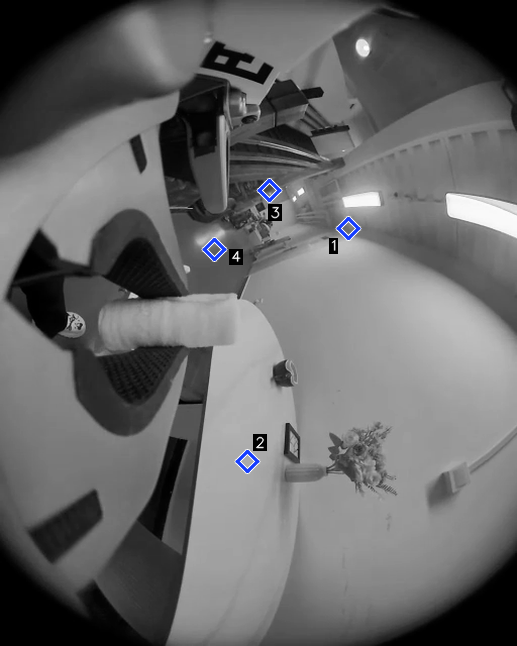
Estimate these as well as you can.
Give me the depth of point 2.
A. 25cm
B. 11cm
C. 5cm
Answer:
A. 25cm
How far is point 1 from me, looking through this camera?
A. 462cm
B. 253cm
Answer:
B. 253cm
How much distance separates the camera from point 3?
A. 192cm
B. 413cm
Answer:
A. 192cm
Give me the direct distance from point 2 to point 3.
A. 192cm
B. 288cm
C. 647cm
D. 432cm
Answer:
B. 288cm
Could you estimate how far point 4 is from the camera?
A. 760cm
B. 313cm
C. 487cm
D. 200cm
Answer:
D. 200cm
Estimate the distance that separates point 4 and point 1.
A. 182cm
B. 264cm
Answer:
B. 264cm
